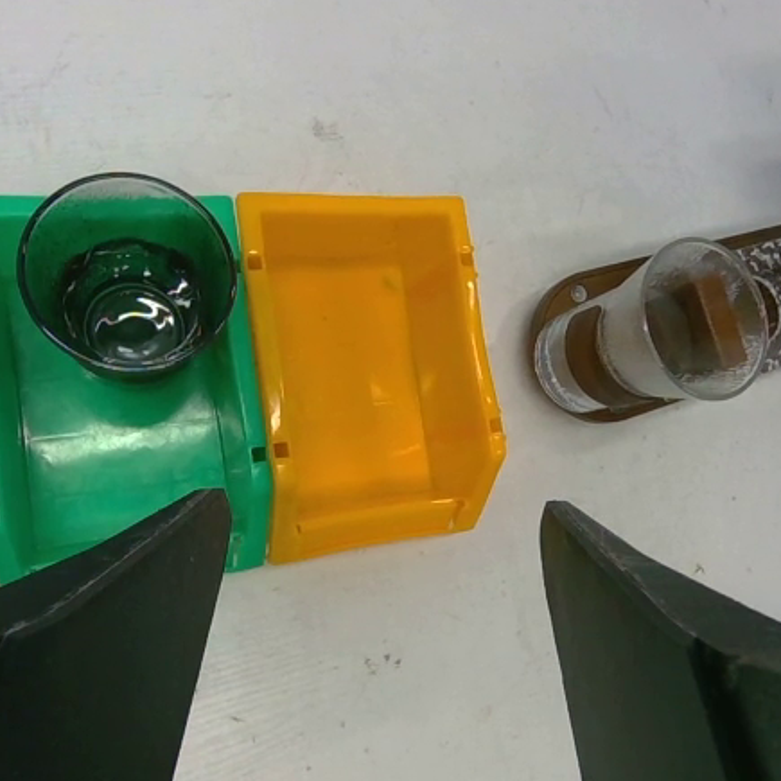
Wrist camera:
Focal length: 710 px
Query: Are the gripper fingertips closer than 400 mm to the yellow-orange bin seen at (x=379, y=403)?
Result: yep
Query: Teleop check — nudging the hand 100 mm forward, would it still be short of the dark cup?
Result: yep
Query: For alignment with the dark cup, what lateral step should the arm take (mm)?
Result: left 129 mm
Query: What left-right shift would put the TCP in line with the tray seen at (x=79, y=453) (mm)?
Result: left 166 mm
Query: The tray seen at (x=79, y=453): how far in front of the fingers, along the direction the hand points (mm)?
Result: 138 mm
